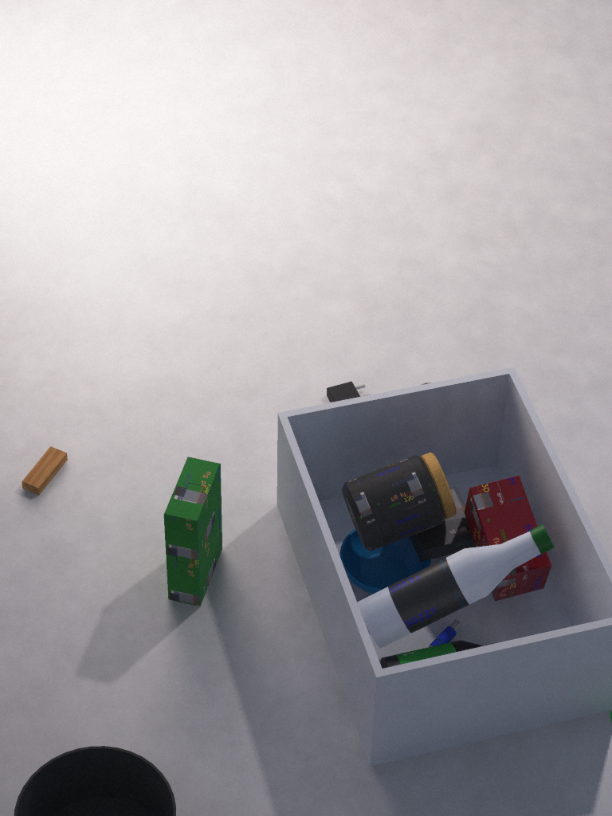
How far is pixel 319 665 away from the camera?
2349 mm

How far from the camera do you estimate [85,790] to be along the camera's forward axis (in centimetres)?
220.5

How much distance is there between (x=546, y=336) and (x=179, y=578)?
0.668 m

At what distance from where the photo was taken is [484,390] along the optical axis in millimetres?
2455

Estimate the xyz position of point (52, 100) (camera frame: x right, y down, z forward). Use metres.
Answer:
(-0.390, -0.473, 3.072)

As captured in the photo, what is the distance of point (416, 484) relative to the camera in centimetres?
234.6

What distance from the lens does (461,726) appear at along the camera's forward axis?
2248 mm

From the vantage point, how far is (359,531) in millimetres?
2361

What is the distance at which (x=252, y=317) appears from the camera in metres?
2.750

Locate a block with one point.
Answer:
(45, 470)

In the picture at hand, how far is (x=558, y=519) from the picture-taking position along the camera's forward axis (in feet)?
7.767

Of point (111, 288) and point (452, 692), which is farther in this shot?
point (111, 288)

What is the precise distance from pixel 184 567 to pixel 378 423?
0.985 feet

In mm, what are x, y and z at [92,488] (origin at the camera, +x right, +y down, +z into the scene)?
(-271, 101, 2533)

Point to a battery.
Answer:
(448, 633)

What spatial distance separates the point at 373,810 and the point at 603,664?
11.98 inches

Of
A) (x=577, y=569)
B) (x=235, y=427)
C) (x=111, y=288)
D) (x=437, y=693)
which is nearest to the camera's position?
(x=437, y=693)

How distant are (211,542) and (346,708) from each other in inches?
10.18

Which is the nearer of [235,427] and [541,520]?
[541,520]
